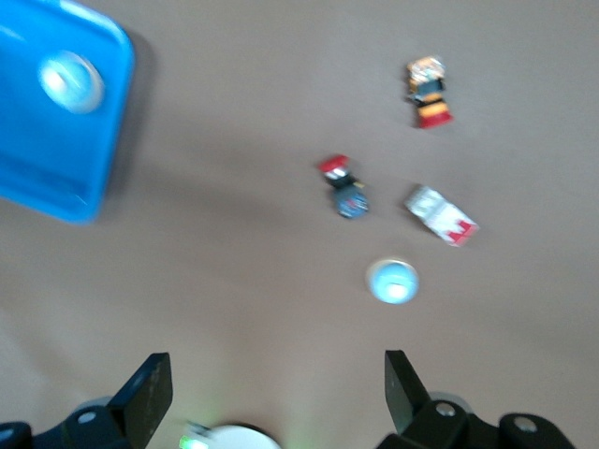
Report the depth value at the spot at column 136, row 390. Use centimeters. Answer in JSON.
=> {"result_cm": 11.9}
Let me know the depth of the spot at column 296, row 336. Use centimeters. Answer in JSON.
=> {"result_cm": 55.9}
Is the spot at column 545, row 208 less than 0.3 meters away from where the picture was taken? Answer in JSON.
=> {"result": false}
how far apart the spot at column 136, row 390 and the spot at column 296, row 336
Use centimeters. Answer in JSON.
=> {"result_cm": 45.7}
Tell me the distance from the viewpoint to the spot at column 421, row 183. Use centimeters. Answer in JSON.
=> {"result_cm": 47.7}
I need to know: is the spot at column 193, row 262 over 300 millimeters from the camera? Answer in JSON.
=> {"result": true}
